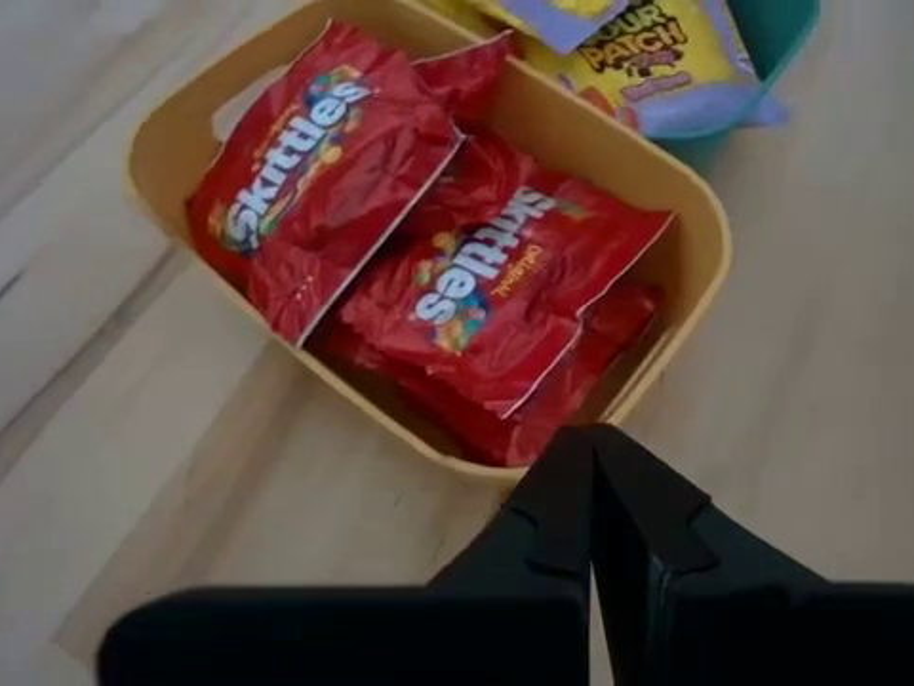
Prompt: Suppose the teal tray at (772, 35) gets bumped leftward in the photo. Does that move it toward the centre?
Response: yes

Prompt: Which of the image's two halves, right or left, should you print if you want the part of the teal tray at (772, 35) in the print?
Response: right

